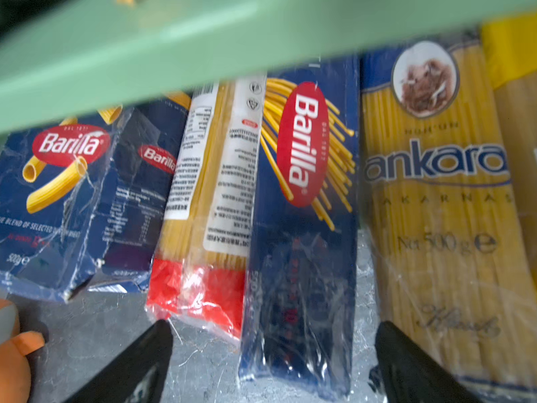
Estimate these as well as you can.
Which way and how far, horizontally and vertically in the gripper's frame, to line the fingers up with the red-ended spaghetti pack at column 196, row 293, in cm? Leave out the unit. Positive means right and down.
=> -5.0, +3.1
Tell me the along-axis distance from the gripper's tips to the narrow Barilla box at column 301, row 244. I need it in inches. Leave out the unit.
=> 1.7
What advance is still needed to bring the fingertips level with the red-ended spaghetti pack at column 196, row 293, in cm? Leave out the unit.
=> 4.8
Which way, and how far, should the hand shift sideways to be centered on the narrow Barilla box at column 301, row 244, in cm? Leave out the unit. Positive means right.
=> +1.7
